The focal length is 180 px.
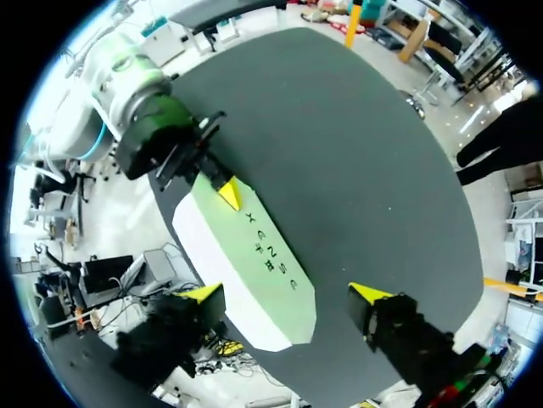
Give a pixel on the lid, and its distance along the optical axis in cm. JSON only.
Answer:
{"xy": [255, 246], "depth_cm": 21.7}

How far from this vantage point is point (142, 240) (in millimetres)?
1157

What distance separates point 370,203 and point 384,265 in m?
0.130

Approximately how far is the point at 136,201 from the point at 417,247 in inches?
73.44

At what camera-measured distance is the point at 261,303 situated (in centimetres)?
16.8

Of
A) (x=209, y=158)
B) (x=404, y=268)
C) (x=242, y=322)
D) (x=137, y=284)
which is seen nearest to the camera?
(x=242, y=322)

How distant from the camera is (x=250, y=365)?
105.7 centimetres

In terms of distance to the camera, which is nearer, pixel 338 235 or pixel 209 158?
pixel 209 158

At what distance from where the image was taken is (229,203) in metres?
0.218

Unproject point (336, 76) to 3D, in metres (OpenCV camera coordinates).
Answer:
(0.137, -0.371, 0.340)

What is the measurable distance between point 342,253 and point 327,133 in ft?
0.797

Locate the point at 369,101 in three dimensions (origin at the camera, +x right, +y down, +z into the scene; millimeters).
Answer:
(210, -285, 330)

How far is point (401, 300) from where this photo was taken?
66mm

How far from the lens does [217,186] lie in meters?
0.201

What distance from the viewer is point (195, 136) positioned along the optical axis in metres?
0.176

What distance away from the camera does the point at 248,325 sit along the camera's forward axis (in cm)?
16.8

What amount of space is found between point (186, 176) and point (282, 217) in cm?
18.7

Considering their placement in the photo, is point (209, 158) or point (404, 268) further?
point (404, 268)
